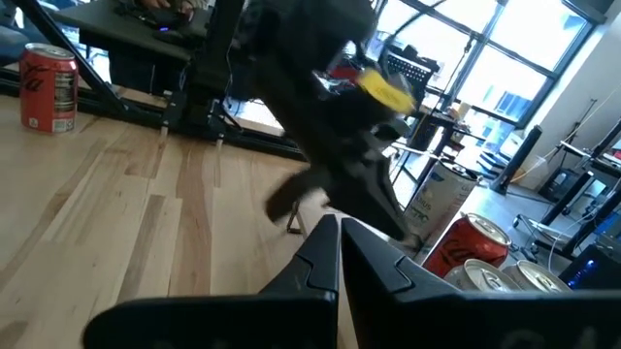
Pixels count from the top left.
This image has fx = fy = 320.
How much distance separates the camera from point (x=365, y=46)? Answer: 24.7 cm.
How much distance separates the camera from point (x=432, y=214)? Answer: 40.8 cm.
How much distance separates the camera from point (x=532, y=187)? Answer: 502.1 cm.
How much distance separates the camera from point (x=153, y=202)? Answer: 44.1 cm.
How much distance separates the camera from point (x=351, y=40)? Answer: 23.9 cm.
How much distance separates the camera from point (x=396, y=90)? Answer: 24.4 cm.
